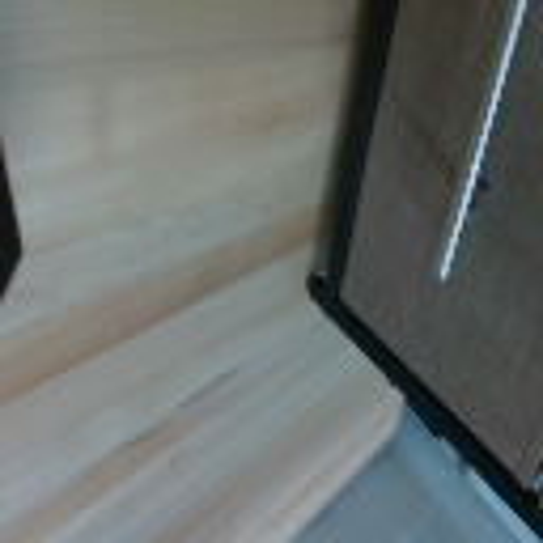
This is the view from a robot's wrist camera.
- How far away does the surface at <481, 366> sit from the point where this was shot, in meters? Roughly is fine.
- 0.42 m
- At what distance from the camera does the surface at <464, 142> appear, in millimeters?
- 397 mm
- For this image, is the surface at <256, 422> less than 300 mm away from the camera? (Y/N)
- N
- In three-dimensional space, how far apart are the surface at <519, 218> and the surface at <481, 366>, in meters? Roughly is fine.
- 0.10 m
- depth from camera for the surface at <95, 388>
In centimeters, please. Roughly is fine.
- 42 cm
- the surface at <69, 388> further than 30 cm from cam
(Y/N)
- Y
